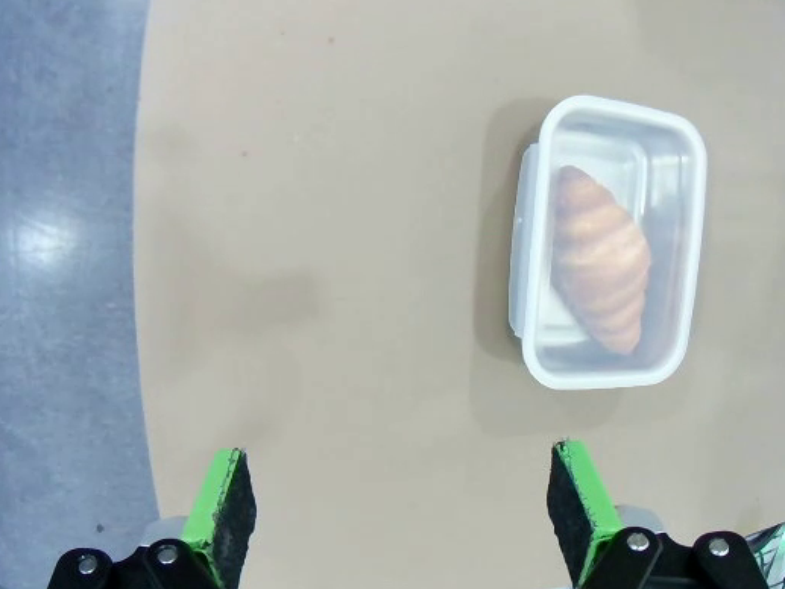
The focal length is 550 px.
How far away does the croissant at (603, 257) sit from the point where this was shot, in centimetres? 41.4
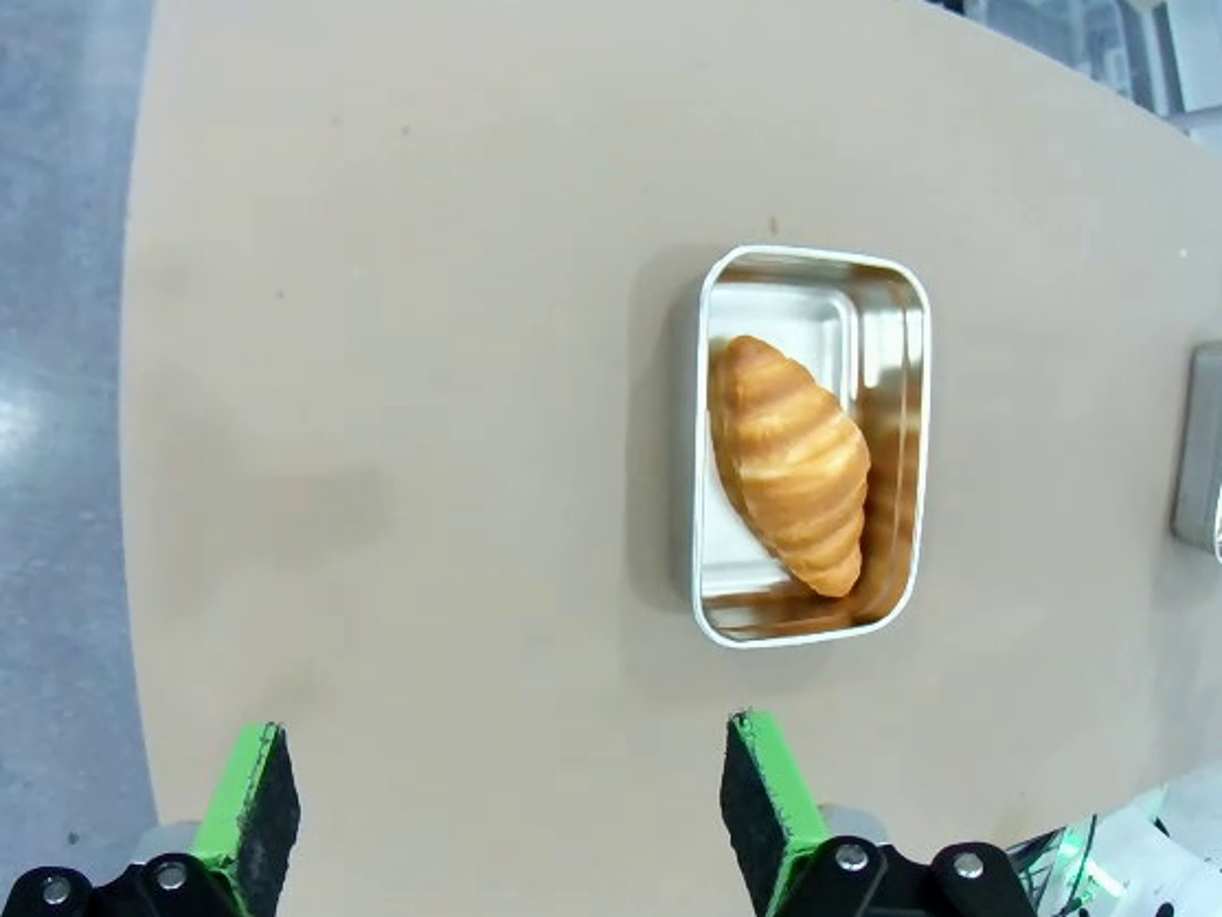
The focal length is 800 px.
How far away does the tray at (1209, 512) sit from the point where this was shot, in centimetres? 46.0
